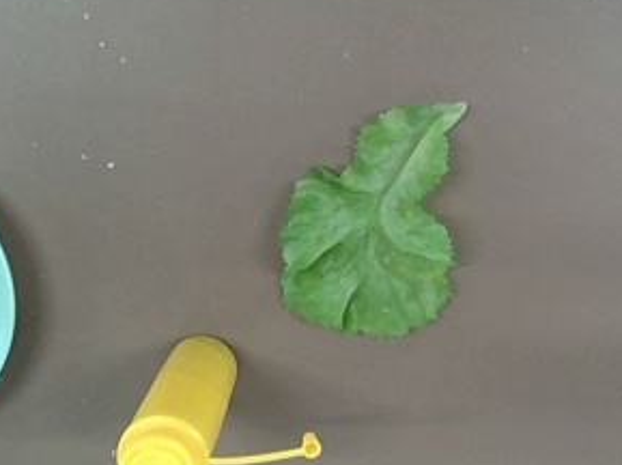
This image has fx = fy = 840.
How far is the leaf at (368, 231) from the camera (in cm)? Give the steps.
True size ≈ 14.4 cm
Opposite edges: (361, 333), (378, 116)
Size in pixels = √((378 - 361)² + (333 - 116)²) = 218 px
Depth = focal length × true size / size in pixels = 840 × 14.4 / 218 = 55.5 cm
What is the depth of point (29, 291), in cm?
55.9
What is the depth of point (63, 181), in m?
0.55
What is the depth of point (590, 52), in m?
0.53
